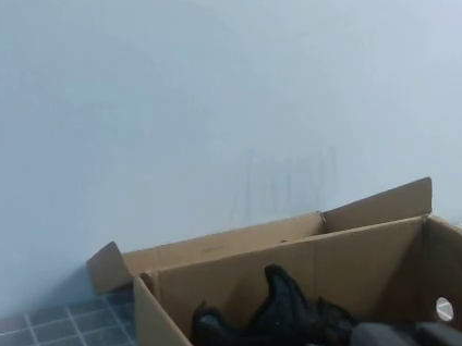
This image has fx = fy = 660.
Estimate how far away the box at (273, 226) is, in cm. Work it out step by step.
Actual size ≈ 37.9 cm
Edges: (90, 272), (431, 188)
Size in pixels = √((431 - 90)² + (272 - 188)²) = 351 px
Depth = focal length · actual size / size in pixels = 660 · 37.9 / 351 = 71.3 cm
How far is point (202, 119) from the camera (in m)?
0.769
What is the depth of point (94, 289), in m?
0.813
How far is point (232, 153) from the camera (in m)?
0.804
